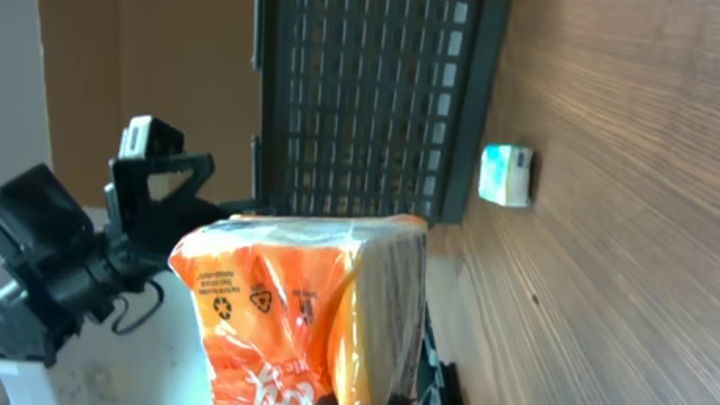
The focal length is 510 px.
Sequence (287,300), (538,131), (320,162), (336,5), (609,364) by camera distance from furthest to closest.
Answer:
(320,162)
(336,5)
(538,131)
(609,364)
(287,300)

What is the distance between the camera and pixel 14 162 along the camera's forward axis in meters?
2.80

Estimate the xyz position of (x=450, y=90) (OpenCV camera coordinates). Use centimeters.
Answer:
(11.2, -13.7, 63.1)

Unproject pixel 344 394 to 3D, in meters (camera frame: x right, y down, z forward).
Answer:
(-0.002, 0.031, 0.079)

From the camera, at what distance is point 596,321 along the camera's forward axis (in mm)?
307

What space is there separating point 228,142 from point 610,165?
25.41 inches

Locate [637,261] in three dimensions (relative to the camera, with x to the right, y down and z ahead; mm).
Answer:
(150, 32, 271)

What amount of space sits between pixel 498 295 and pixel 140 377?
10.553 feet

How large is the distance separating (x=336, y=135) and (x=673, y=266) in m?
0.45

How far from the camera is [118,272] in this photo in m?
0.41

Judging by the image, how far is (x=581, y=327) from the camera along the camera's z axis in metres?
0.33

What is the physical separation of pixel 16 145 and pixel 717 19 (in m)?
3.25

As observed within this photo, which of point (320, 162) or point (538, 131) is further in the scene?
point (320, 162)

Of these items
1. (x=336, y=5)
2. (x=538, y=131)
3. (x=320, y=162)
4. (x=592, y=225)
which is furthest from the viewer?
(x=320, y=162)

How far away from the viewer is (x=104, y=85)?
831 millimetres

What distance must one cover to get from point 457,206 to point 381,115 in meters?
0.17

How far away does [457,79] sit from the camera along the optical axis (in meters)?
0.63

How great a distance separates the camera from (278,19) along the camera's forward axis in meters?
0.58

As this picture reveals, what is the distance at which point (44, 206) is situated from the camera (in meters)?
0.42

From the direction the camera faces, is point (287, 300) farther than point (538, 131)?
No

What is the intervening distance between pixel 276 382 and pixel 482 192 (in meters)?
0.42

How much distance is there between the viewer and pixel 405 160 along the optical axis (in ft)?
2.17

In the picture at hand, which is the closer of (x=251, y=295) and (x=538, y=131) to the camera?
(x=251, y=295)
